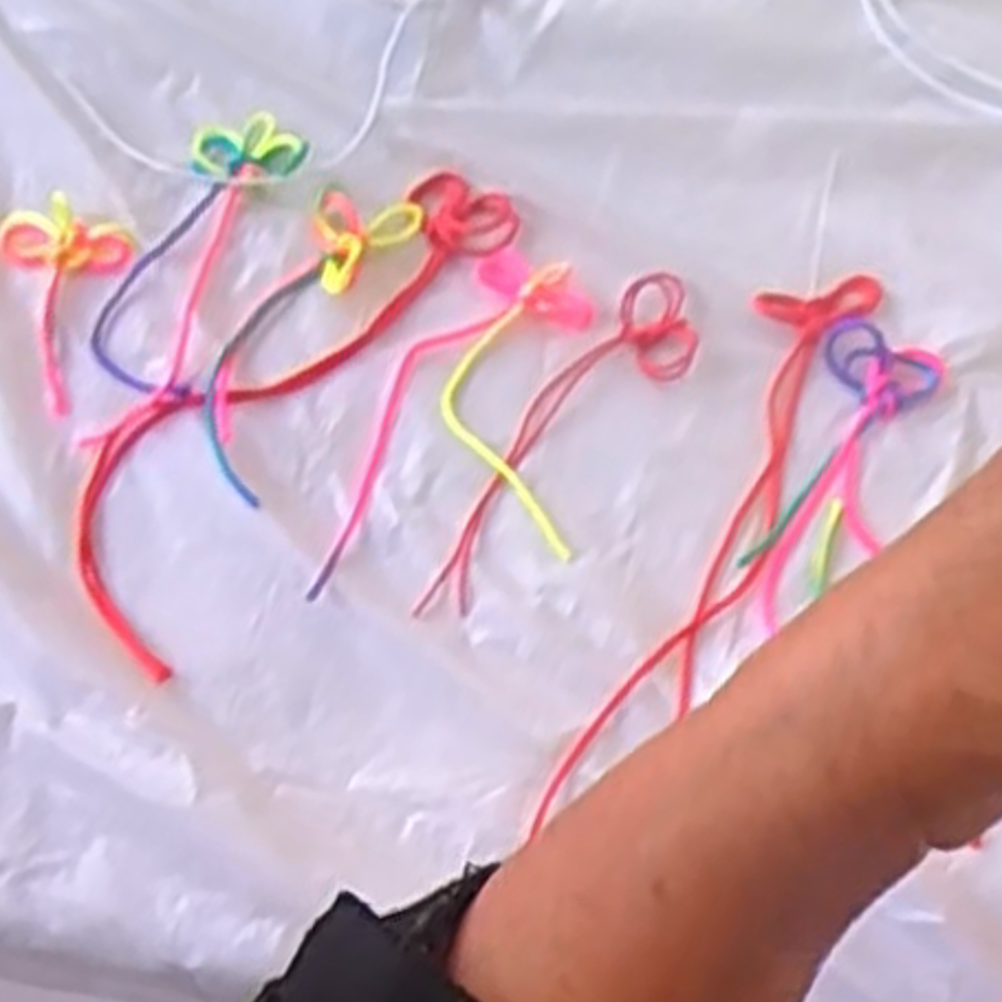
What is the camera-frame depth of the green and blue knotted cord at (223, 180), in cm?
48.0
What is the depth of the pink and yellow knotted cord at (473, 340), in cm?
45.7
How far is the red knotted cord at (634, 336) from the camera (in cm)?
45.5
